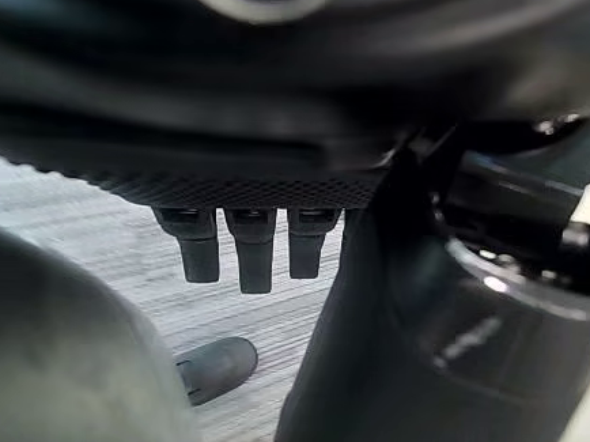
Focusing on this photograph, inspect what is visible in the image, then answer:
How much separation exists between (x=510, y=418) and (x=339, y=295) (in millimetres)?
36

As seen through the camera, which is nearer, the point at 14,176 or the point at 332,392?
the point at 332,392

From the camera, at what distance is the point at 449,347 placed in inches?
2.51

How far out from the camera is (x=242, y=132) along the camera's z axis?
0.207 feet

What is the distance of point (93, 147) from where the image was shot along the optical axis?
0.220 feet

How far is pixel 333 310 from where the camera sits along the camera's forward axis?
8.4cm

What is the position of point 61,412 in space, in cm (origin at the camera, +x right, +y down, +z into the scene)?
(-5.2, 4.3, 9.0)

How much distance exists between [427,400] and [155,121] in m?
0.06

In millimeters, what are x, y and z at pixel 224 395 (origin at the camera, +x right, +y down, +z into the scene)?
(-95, 237, 546)

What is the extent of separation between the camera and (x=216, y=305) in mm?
578

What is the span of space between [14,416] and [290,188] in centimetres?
7.2

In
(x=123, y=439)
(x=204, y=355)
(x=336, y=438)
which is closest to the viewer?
(x=336, y=438)

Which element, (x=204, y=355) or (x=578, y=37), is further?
(x=204, y=355)

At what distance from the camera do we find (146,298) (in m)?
0.55

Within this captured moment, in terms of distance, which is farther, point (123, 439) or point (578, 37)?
point (123, 439)

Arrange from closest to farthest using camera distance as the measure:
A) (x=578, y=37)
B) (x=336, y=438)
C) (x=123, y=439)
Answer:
(x=578, y=37), (x=336, y=438), (x=123, y=439)

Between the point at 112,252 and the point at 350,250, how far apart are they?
0.54 m

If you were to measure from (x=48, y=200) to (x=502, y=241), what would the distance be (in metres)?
0.61

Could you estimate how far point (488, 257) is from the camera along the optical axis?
6.7 centimetres

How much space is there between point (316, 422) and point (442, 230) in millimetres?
47

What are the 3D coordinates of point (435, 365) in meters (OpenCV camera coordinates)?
(0.023, 0.023, 0.065)

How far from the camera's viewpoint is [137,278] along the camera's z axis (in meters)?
0.56

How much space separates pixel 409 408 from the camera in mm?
69
